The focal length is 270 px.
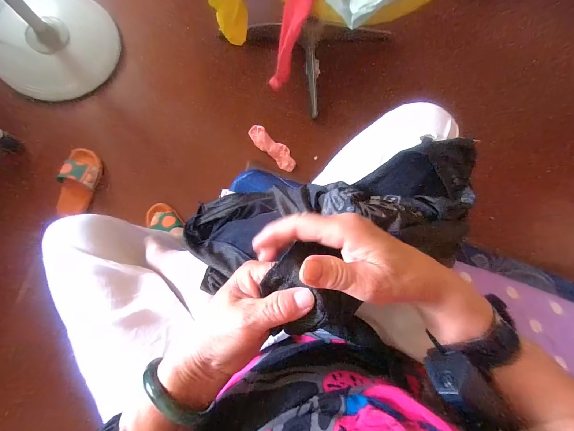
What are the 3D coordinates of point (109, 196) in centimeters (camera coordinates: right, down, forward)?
(-57.2, -6.0, 86.2)

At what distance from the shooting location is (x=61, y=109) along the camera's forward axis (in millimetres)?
873

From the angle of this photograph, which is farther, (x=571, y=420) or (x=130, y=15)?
(x=130, y=15)

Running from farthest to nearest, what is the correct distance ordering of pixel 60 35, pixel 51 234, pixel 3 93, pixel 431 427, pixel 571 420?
1. pixel 3 93
2. pixel 60 35
3. pixel 51 234
4. pixel 571 420
5. pixel 431 427

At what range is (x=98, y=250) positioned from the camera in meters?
0.39

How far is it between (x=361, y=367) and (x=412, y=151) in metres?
0.24

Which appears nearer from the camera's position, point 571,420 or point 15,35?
point 571,420

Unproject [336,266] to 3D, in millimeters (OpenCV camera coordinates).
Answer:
(33, 34, 181)

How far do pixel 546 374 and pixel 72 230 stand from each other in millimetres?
569

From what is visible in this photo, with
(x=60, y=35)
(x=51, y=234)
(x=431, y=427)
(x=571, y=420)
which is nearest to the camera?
(x=431, y=427)

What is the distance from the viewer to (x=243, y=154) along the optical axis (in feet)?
3.30

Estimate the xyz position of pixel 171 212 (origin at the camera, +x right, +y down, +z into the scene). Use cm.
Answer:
(-37.7, -0.9, 86.9)

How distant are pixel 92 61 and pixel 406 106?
1.01 meters

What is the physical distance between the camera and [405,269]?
192 mm

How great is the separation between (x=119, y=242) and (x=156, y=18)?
78.5 centimetres

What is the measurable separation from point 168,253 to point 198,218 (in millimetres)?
67

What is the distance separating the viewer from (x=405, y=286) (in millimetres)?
190

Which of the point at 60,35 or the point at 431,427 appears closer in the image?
the point at 431,427

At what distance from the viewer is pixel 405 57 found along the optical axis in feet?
2.83

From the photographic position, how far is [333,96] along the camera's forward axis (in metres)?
1.01

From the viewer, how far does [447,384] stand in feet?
0.65

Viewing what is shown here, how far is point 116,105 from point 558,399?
118.3cm

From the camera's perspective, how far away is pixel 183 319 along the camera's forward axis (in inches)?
14.10
